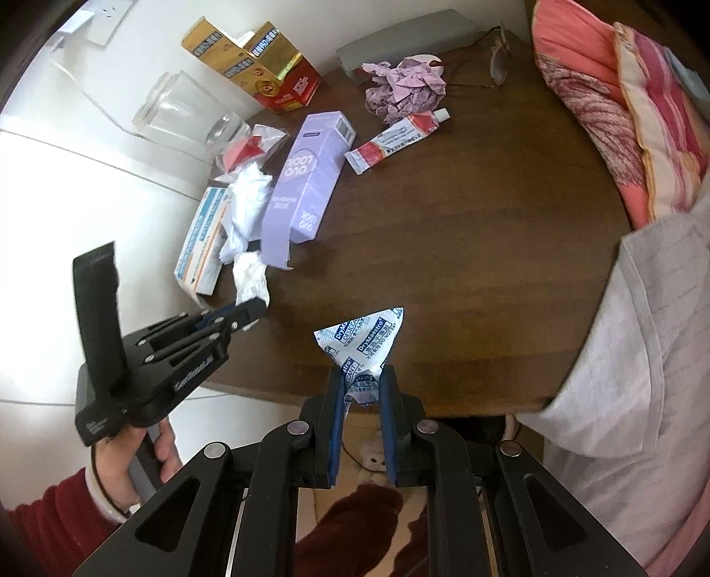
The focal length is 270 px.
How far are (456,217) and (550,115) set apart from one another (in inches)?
5.25

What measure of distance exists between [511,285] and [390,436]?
126 mm

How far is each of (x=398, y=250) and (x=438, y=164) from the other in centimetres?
7.6

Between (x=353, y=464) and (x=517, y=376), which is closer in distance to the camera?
(x=517, y=376)

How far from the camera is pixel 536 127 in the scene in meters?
0.150

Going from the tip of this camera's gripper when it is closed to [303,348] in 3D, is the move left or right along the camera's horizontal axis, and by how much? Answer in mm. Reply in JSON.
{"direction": "left", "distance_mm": 43}

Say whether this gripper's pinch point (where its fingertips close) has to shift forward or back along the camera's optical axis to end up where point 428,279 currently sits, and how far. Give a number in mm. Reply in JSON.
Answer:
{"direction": "forward", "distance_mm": 49}

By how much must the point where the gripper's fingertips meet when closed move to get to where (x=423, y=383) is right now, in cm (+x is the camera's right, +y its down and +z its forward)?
(4.2, 1.7, 4.1)

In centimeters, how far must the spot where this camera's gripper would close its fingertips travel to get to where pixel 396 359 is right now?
5.7

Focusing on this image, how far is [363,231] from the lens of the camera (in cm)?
20.6

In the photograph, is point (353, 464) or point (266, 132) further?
point (353, 464)

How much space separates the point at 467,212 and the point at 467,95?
0.125 m

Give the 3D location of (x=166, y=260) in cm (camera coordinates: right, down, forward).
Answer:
(-40.3, -8.5, 48.1)

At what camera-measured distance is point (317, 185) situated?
0.685ft

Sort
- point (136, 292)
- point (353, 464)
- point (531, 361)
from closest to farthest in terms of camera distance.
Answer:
point (531, 361) < point (136, 292) < point (353, 464)

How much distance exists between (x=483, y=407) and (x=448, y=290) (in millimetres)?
79

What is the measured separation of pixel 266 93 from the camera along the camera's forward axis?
251 millimetres

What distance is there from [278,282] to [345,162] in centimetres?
12.3

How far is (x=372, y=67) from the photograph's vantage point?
0.169m

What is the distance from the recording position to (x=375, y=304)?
0.192m

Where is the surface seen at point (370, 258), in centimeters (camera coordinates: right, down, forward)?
(1.0, -3.1, 19.9)

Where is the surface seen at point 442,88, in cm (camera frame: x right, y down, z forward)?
(6.7, -16.6, 16.2)

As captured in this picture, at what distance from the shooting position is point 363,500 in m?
0.577

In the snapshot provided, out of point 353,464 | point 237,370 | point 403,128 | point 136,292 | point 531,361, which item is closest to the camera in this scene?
point 531,361

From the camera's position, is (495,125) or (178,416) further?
(178,416)

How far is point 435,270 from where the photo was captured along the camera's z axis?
0.579 ft

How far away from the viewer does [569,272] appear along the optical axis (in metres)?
0.135
